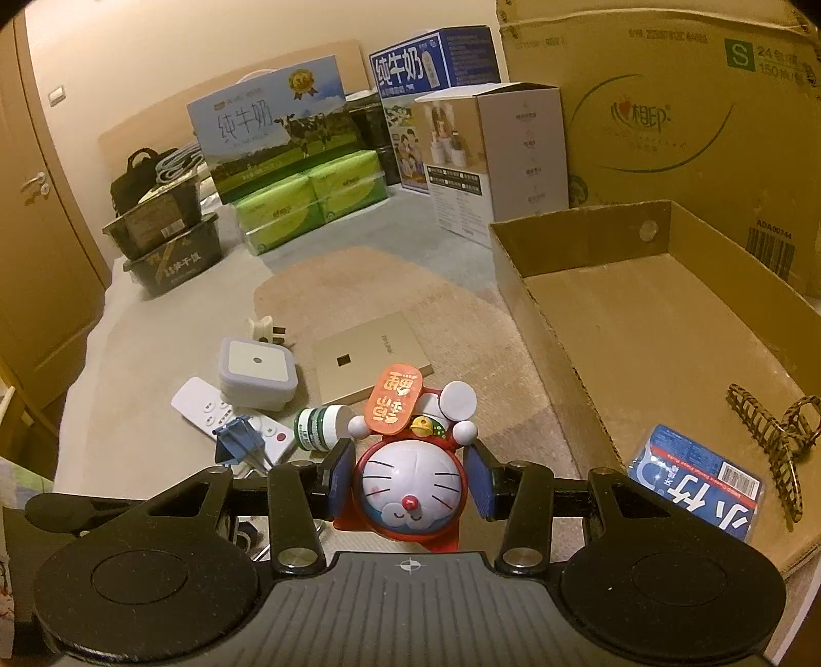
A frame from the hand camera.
Estimate the physical length of the orange oval tag at pixel (394, 394) from the picture.
Probably 0.028 m.
From this vantage point, how far off is the long white remote control at pixel (198, 401)?
Close to 0.300 m.
How long would a straight line from the long white remote control at pixel (198, 401) to the orange oval tag at pixel (394, 394) be?
It comes to 0.242 m.
